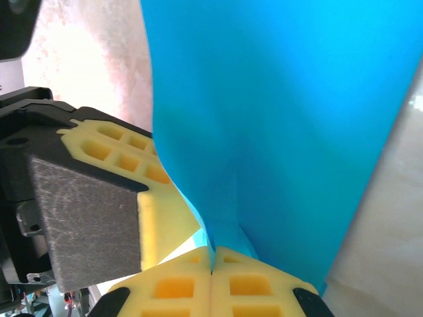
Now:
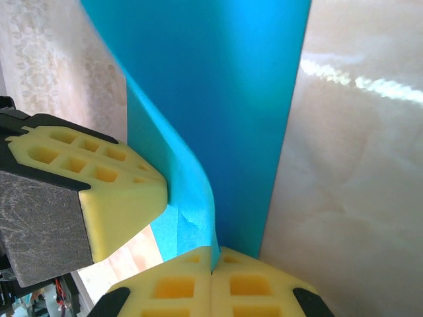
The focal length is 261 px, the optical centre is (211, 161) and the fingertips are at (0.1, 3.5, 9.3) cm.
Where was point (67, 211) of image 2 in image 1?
[122, 214]
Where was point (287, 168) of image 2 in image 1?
[390, 176]
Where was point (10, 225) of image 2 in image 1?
[59, 226]
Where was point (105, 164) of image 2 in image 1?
[156, 163]
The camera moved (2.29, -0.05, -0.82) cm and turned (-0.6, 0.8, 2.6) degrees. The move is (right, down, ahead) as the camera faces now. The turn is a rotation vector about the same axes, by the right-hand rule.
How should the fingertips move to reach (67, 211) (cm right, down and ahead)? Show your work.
Same point in image 1: (122, 214)
Lens distortion: small
With the camera's turn undone = (122, 214) rotated by (0.6, -0.8, -2.6) degrees = (121, 215)
Disparity in x = 121 - 67 = 54 px
Pixels from centre = 121 - 211 = -90 px
Depth = (focal length * move right - pixels from centre * move ahead) / disparity = (261 * 2.29 - (-90) * (-0.82)) / 54 = (597.69 - 73.8) / 54 = 523.89 / 54 = 9.7 cm
Right of the camera = (x - centre x) * depth / focal length = (67 - 211) * 9.7 / 261 = -5.4 cm
Down from the camera = (y - centre y) * depth / focal length = (211 - 161) * 9.7 / 261 = 1.9 cm
Offset = (right, down, depth) - fingertips = (-5.4, 1.9, 9.7) - (0.1, 3.5, 9.3) = (-5.5, -1.6, 0.4) cm
Would closing now pinch that exact spot? no
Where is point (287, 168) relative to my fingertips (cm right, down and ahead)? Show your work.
Same point in image 1: (390, 176)
Lens distortion: small
With the camera's turn undone = (390, 176) rotated by (0.6, -0.8, -2.6) degrees = (385, 165)
Disparity in x = 385 - 287 = 98 px
Pixels from centre = 385 - 211 = 174 px
Depth = (focal length * move right - pixels from centre * move ahead) / disparity = (261 * 2.29 - 174 * (-0.82)) / 98 = (597.69 - (-142.68)) / 98 = 740.37 / 98 = 7.6 cm
Right of the camera = (x - centre x) * depth / focal length = (287 - 211) * 7.6 / 261 = 2.2 cm
Down from the camera = (y - centre y) * depth / focal length = (168 - 161) * 7.6 / 261 = 0.2 cm
Offset = (right, down, depth) - fingertips = (2.2, 0.2, 7.6) - (0.1, 3.5, 9.3) = (2.1, -3.3, -1.7) cm
Would closing now pinch that exact spot? no
